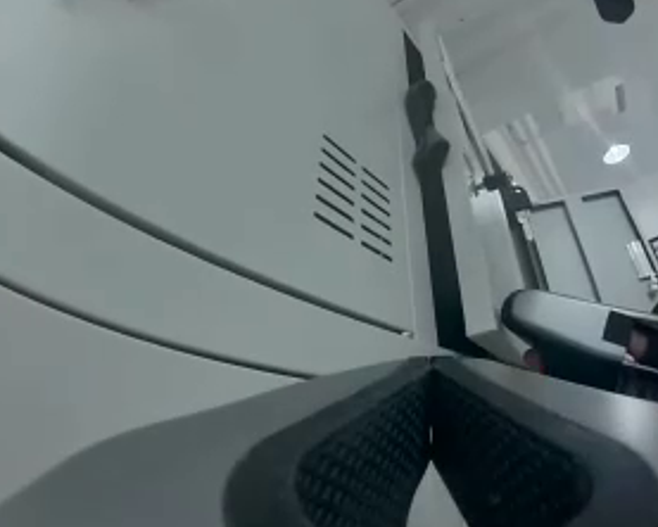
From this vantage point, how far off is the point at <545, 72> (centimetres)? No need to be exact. It's roughly 147 centimetres from the lens.
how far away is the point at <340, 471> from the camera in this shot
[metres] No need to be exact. 0.08 metres.
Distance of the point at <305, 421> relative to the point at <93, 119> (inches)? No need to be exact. 4 inches
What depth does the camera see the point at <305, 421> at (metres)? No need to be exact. Roughly 0.08 metres.
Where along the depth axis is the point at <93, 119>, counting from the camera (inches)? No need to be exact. About 4 inches.
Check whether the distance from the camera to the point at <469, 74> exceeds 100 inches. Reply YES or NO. NO
